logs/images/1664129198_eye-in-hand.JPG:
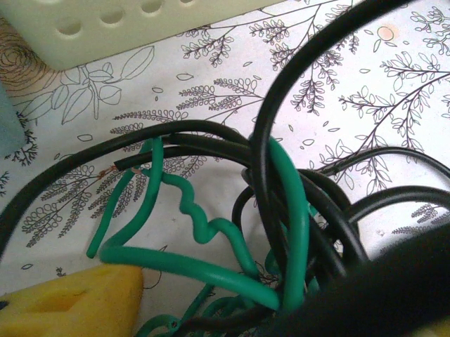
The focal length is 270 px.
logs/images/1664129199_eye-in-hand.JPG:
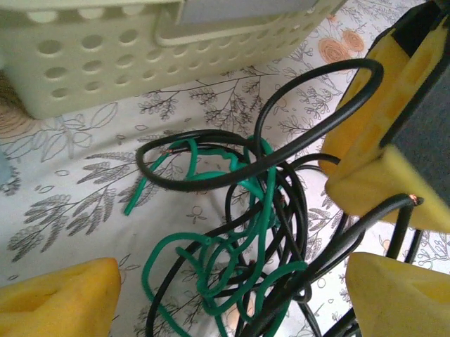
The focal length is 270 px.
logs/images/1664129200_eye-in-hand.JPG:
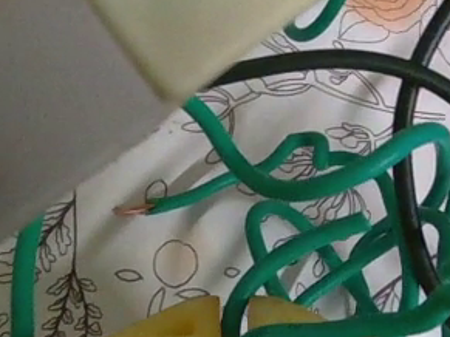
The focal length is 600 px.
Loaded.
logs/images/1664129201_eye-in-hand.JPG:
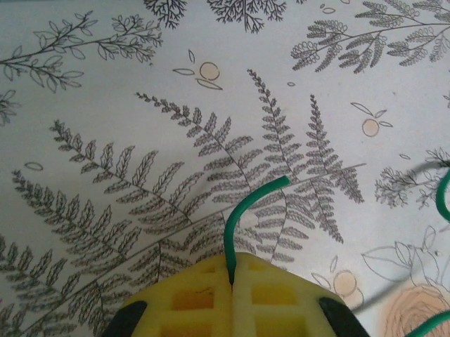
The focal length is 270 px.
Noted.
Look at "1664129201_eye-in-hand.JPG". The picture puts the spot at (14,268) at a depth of 3 inches.
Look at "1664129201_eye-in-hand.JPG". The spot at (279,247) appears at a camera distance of 4 inches.
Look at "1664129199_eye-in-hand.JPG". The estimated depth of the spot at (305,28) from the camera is 7 inches.
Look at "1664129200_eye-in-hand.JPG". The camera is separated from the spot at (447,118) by 6 inches.
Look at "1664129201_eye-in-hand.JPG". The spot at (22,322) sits 3 inches from the camera.
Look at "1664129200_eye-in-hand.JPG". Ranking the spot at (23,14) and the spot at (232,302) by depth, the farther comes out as the spot at (232,302).
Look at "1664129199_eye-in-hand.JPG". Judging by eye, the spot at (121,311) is 5 inches from the camera.
